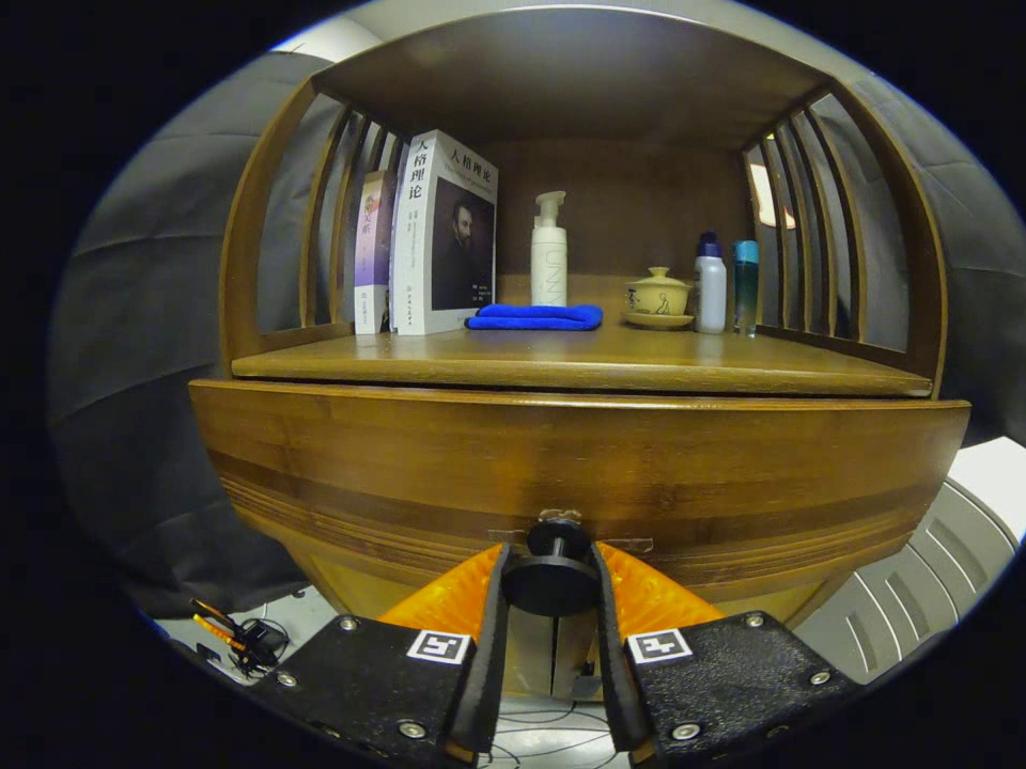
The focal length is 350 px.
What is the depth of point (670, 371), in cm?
16.2
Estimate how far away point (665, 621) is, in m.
0.077
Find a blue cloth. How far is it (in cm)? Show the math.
Pixel: (499, 316)
Endpoints: (471, 317), (601, 317)
Size in the image = 601 - 471 = 130 px
Physical size ≈ 14.1 cm
Distance from the camera = focal length * physical size / size in the image = 350 * 14.1 / 130 = 38.0 cm
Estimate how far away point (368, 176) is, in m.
0.302
